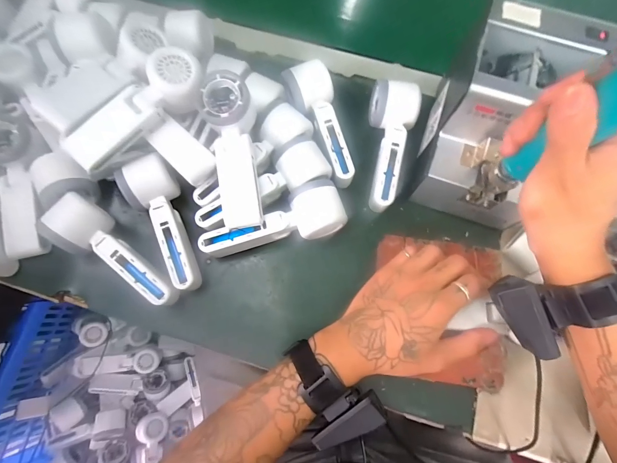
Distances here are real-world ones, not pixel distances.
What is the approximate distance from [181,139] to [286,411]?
0.984 ft

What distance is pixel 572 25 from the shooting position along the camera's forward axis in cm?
30.8

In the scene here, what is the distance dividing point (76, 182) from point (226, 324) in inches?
9.26

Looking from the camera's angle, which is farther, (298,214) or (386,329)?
(298,214)

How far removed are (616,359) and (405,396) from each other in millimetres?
187

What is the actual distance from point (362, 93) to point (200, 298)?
33.8cm

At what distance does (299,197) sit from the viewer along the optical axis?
0.37 m

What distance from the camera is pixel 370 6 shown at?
1.61 m

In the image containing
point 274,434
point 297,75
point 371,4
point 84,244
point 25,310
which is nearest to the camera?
point 274,434

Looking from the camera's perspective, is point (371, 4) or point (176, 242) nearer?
point (176, 242)

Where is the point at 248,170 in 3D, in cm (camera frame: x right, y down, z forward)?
(-6.5, -6.6, 34.7)

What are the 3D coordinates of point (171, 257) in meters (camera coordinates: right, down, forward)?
(-0.149, 0.029, 0.351)

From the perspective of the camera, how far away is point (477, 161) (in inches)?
13.17

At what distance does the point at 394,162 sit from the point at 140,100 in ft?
0.95

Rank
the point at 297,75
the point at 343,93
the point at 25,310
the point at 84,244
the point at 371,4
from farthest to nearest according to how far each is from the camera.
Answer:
the point at 371,4 → the point at 25,310 → the point at 343,93 → the point at 297,75 → the point at 84,244

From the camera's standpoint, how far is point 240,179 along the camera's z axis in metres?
0.34

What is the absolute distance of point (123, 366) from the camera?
707mm

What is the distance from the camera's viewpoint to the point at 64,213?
0.34 meters

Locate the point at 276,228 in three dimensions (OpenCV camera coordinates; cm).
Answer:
(-3.6, -0.3, 36.3)

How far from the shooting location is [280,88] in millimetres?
403

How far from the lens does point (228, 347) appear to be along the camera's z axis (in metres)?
0.36

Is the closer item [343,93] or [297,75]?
[297,75]

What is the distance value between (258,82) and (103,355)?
673 millimetres
